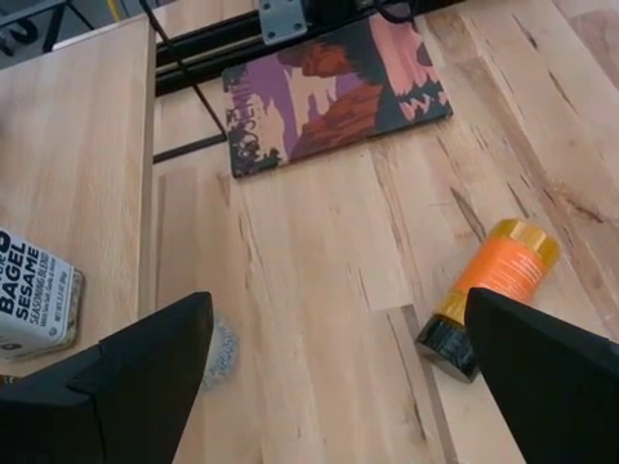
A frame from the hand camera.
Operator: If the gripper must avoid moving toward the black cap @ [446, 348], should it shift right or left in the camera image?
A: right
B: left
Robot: B
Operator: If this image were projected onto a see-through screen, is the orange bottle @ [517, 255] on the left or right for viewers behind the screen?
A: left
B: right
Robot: A
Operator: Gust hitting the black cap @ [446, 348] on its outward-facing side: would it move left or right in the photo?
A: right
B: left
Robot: B
